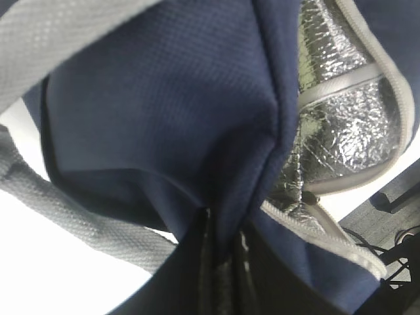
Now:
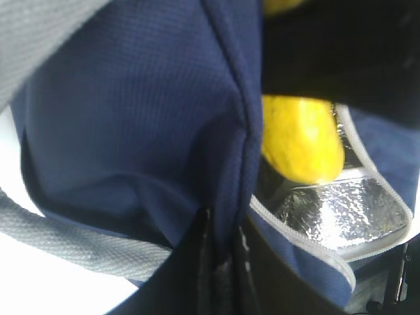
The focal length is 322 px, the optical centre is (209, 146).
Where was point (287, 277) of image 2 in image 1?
on the gripper
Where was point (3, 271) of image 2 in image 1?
[58, 242]
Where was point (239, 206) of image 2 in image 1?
moved
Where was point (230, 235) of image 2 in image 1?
on the gripper
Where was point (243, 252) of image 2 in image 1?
on the gripper
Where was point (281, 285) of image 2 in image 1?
on the gripper
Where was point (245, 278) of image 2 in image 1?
on the gripper
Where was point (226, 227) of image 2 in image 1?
on the gripper
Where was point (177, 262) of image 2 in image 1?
on the gripper
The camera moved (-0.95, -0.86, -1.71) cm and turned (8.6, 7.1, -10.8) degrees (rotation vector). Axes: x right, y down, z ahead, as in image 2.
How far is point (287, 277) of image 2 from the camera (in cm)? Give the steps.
Match in image 1: it moves with the camera, so can't triangulate
Estimated depth ≈ 7.4 cm
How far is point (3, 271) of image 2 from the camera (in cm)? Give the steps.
Match in image 1: (58, 242)
Lens distortion: small
Without the rotation = (58, 242) rotated by (-8.6, -7.1, 10.8) degrees = (-27, 268)
Disparity in x = -27 - 3 = -30 px
Pixels from centre = -27 - 209 = -236 px
Depth = (focal length · move right - pixels from centre · move ahead) / disparity = (322 · (-0.95) - (-236) · (-1.71)) / (-30) = (-305.9 - 403.56) / (-30) = -709.46 / (-30) = 23.6 cm
